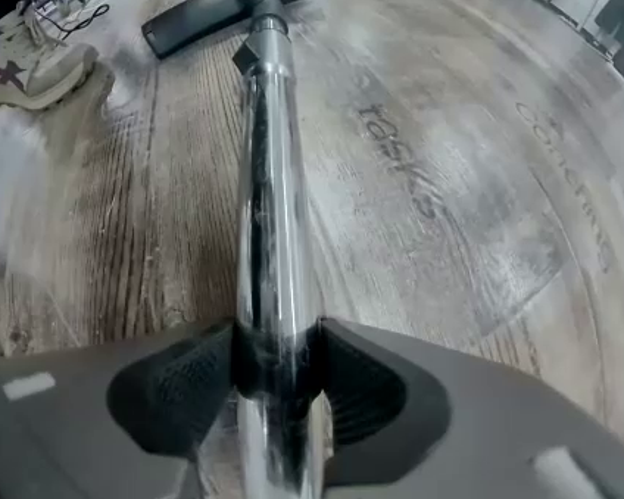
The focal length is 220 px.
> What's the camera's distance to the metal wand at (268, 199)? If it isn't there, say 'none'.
From the lens, the metal wand at (268, 199) is about 9.8 cm away.
